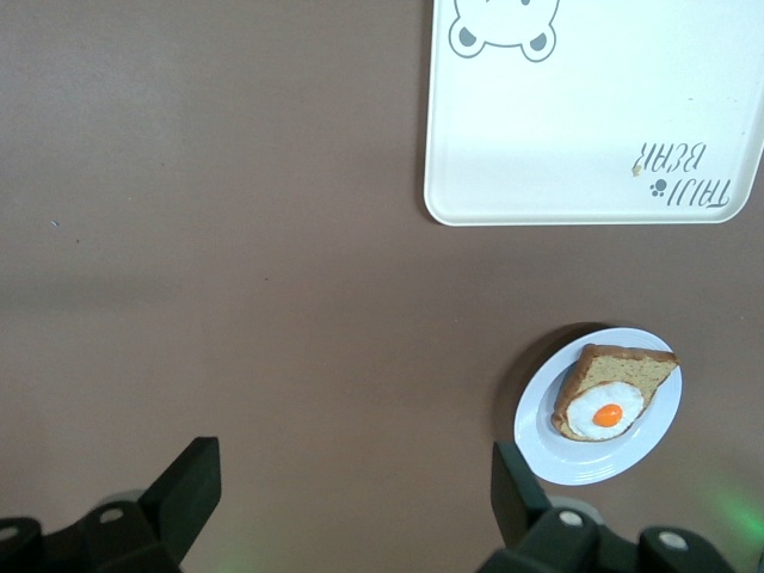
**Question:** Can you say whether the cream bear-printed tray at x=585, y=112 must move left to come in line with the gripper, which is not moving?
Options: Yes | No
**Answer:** Yes

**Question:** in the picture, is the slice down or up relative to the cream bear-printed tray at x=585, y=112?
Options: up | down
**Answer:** down

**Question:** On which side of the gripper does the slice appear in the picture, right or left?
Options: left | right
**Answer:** right

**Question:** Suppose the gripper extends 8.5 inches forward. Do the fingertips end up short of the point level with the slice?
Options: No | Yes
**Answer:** Yes

